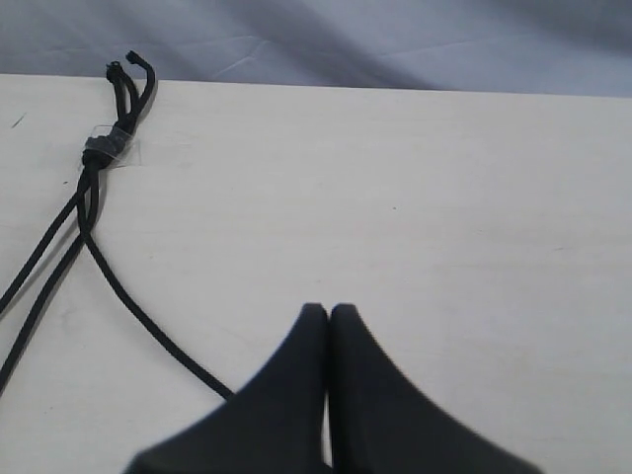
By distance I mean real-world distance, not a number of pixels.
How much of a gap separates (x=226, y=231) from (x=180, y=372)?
0.119 metres

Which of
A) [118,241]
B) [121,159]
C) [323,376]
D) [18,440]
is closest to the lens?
[323,376]

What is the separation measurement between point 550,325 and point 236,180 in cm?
27.7

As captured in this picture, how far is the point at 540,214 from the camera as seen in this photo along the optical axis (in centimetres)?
40.0

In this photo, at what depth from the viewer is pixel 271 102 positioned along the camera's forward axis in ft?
1.636

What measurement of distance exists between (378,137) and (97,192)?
0.259 m

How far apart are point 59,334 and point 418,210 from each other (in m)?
0.292

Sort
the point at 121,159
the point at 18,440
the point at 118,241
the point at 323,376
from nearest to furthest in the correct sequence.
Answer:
the point at 323,376 < the point at 18,440 < the point at 118,241 < the point at 121,159

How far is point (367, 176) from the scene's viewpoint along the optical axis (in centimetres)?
43.3

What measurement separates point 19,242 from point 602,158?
0.507 m

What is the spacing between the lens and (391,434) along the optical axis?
2.56 inches

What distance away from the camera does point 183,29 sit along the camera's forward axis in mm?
824

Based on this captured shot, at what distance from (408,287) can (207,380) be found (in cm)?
15.8

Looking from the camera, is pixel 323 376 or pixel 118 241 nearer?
pixel 323 376

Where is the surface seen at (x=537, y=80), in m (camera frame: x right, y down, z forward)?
(0.343, -0.211, 0.756)

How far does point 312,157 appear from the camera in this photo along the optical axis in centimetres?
45.1

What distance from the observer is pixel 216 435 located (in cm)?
6.4

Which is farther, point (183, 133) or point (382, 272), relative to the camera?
point (183, 133)

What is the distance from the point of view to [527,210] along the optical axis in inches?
15.89

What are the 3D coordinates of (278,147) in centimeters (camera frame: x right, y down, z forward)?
(-3.4, -6.6, 46.0)

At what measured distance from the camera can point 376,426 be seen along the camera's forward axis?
0.068m

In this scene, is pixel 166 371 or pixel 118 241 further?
pixel 118 241

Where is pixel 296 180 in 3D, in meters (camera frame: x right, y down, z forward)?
(-0.016, -0.034, 0.436)
